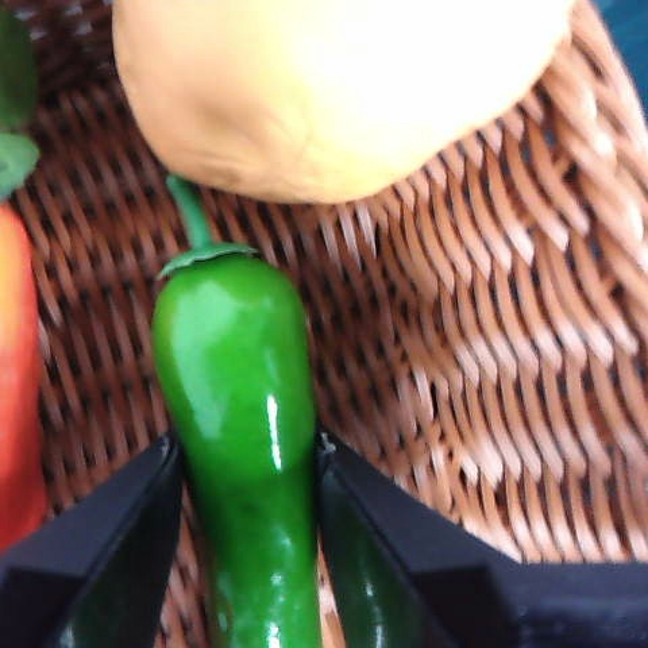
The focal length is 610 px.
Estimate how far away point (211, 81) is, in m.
0.100
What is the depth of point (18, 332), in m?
0.129
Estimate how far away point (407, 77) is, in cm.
8.8
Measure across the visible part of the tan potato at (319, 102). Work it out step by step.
Physical span ≈ 7.4 cm
Edges: (128, 102), (515, 102)
Apparent span = 515 - 128 = 387 px
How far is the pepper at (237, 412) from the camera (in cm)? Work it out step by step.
Physical span ≈ 2.8 cm
Edges: (173, 420), (315, 403)
Apparent span = √((315 - 173)² + (420 - 403)²) = 143 px
Distance = focal length × physical span / apparent span = 610 × 2.8 / 143 = 11.9 cm
